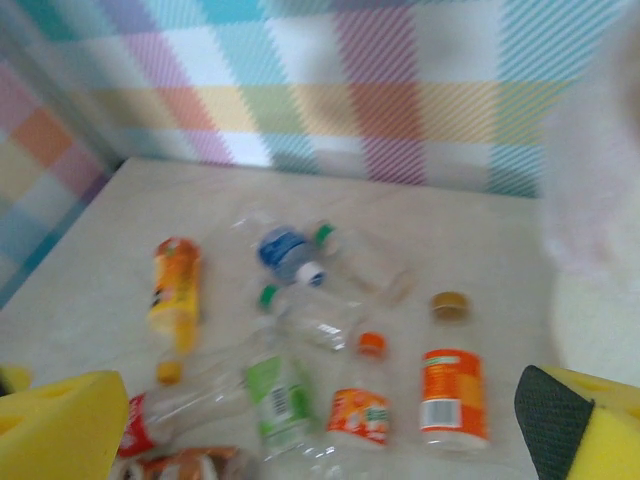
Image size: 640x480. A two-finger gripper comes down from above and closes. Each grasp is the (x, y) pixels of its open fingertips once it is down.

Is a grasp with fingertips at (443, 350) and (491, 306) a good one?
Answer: No

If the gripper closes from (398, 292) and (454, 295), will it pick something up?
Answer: No

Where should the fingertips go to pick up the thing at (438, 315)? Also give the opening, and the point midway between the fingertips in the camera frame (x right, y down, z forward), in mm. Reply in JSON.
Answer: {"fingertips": [[444, 285], [455, 344]], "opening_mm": 73, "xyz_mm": [153, 82, 446]}

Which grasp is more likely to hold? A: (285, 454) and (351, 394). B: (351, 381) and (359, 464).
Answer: B

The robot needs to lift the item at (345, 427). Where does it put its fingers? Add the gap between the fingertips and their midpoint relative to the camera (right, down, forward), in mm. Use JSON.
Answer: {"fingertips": [[323, 418], [398, 424]], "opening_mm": 76, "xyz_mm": [45, 180, 390]}

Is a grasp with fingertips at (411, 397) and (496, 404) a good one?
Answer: Yes

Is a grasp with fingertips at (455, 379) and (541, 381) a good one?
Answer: No

